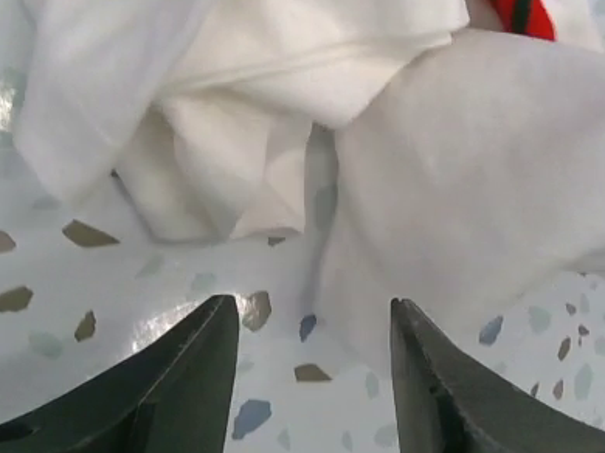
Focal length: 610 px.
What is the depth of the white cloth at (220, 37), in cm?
18.0
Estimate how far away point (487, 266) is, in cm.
19.2
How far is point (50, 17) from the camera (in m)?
0.16
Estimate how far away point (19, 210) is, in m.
0.19
